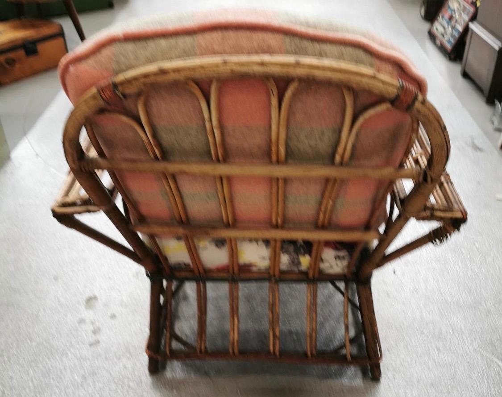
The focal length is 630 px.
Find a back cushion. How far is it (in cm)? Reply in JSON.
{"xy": [245, 115], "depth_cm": 102.4}
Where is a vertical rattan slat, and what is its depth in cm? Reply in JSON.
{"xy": [281, 208], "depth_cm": 120.3}
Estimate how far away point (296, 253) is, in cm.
139.6
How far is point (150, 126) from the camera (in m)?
1.046
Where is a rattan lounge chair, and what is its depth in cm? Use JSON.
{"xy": [254, 168], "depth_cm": 109.3}
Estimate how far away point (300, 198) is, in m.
1.193
